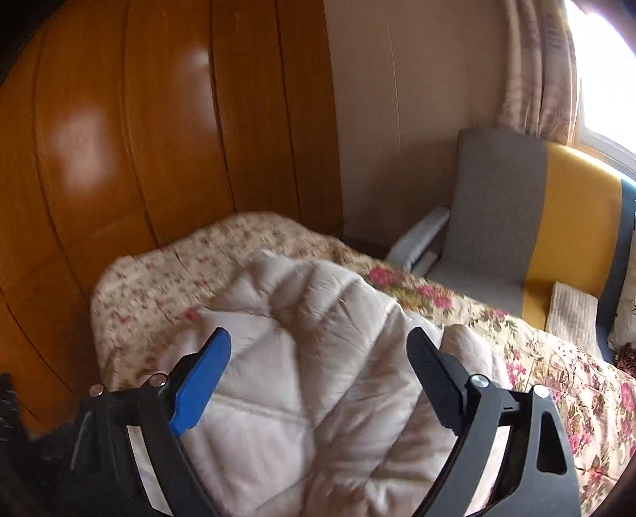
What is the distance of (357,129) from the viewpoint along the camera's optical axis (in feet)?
3.765

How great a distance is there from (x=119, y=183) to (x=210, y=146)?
0.393m

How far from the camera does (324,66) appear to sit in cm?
104.1

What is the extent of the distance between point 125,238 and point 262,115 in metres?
0.780

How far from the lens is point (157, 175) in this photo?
2.373 feet

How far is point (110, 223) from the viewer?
25.34 inches

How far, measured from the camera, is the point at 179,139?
28.91 inches

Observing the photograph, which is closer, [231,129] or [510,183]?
[510,183]

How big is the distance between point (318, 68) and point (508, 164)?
107.8 centimetres

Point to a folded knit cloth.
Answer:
[572, 318]

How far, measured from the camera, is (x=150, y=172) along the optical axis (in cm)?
70.3

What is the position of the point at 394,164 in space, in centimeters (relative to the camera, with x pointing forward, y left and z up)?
(103.9, -36.3, 48.8)

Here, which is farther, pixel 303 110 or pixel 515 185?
pixel 303 110

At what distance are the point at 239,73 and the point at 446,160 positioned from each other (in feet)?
3.139

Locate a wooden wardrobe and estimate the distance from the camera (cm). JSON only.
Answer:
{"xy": [139, 139], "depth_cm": 62.5}

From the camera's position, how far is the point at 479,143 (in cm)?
64.4

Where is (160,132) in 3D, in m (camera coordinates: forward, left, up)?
(0.670, 0.580, 0.507)

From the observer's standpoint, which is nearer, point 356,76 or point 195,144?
point 195,144

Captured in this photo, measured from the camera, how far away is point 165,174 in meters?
0.745
